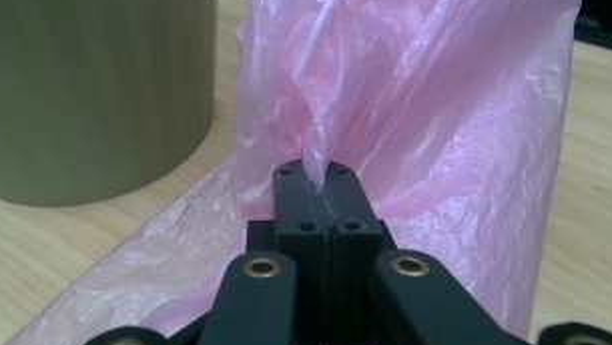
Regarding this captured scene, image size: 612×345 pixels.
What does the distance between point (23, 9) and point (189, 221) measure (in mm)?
118

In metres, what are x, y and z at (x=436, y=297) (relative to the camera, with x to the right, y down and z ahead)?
(0.019, 0.018, 0.064)

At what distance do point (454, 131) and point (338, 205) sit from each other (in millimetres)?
80

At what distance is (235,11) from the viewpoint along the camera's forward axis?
39.7cm

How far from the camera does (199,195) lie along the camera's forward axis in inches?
9.12

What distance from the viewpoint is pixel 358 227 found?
82mm

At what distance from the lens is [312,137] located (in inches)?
4.50

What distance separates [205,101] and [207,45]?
1.47 inches

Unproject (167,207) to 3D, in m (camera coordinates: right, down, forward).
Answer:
(-0.074, 0.019, 0.228)

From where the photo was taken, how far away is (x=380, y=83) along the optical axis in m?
0.130

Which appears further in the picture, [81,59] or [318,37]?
[81,59]

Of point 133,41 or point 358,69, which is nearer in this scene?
point 358,69

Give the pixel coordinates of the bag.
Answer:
(412, 95)

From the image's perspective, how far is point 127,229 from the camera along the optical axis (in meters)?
0.221

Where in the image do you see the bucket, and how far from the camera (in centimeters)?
(41,53), 15.9 centimeters

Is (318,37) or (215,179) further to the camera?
(215,179)

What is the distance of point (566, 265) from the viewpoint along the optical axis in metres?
0.231

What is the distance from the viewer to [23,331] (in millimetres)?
178

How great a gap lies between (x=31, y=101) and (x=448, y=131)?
0.164 m
